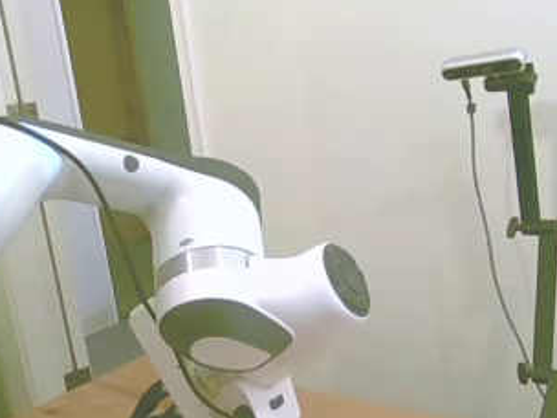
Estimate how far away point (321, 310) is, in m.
0.581
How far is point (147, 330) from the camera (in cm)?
74.6
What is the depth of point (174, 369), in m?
0.734
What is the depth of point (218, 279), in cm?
55.5
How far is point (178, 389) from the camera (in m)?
0.738
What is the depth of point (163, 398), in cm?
76.5
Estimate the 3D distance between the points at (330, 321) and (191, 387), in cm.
20.0
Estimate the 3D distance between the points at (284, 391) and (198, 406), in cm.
9.0
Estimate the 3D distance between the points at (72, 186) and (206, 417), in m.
0.280
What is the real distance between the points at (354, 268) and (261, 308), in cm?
10.0
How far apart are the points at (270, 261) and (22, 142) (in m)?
0.207
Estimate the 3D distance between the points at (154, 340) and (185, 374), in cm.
5.0
